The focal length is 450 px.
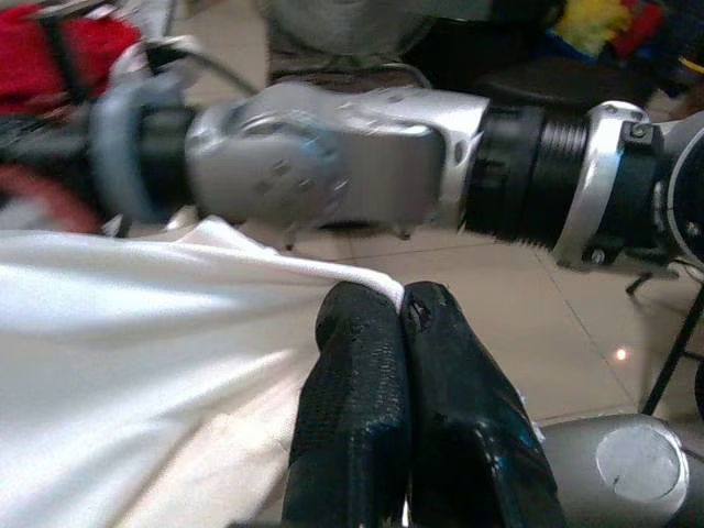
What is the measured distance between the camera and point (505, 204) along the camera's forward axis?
0.18 metres

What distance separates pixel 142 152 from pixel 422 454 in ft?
0.58

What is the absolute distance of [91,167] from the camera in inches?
7.26

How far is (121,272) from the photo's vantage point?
109 mm

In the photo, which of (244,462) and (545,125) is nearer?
(244,462)

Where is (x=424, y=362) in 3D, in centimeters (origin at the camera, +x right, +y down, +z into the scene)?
(1.0, 1.5, 6.7)

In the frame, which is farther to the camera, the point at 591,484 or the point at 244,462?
the point at 591,484

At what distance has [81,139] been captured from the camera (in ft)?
0.60

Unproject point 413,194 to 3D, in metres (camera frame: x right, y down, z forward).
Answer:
(0.024, -0.029, 0.183)

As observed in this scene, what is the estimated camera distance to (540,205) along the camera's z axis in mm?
175

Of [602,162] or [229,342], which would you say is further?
[602,162]

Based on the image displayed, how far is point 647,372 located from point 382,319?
1149 millimetres

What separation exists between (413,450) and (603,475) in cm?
34.7

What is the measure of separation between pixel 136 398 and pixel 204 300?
0.103 ft

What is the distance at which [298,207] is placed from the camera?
190 millimetres

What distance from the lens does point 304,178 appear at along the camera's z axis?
0.580ft

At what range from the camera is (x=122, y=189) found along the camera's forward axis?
0.18m

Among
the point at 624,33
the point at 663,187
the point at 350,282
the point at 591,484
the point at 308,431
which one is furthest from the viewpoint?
the point at 624,33

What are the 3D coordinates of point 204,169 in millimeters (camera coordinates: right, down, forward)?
(-63, -40, 186)

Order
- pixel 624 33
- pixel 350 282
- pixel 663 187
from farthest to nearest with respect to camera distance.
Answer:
pixel 624 33 → pixel 663 187 → pixel 350 282

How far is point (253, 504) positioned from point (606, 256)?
0.16 meters

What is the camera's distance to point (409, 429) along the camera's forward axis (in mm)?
60
